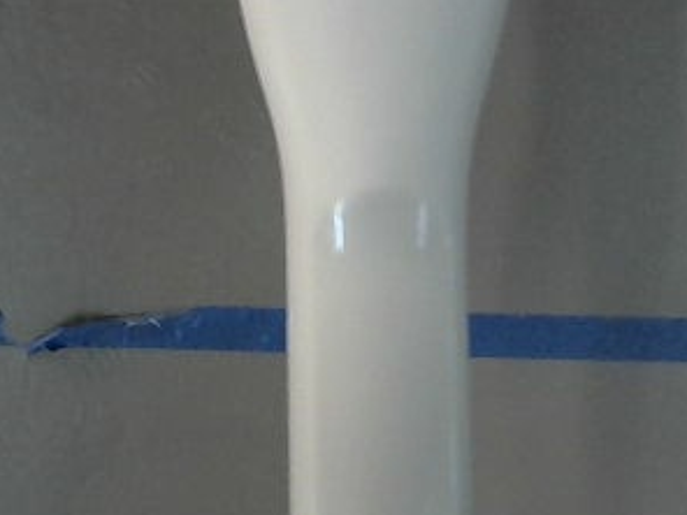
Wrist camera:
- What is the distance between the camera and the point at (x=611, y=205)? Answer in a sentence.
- Along the camera's viewing axis, the point at (x=611, y=205) is 22.1 cm out.
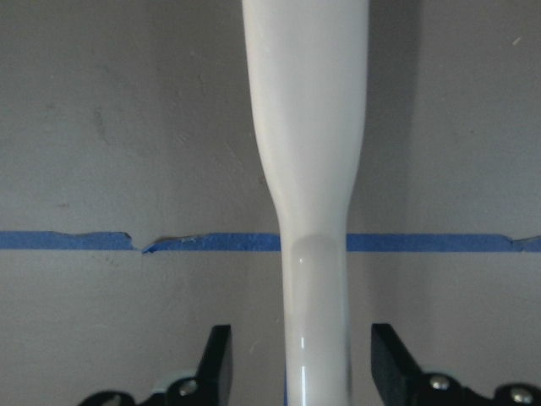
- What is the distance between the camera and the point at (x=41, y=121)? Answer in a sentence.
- Along the camera's viewing axis, the point at (x=41, y=121) is 17.9 cm out.
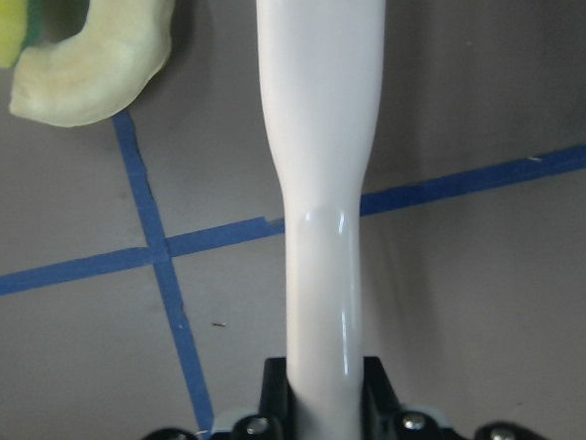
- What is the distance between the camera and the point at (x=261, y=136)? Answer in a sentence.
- Along the camera's viewing axis, the point at (x=261, y=136) is 20.9 cm out.
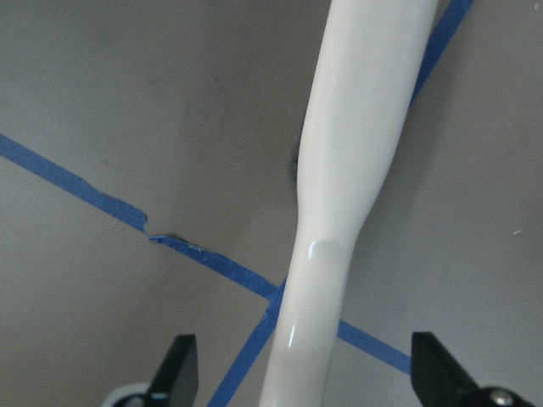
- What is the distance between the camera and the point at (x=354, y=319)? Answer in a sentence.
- Along the camera's viewing axis, the point at (x=354, y=319) is 22.0 cm out.
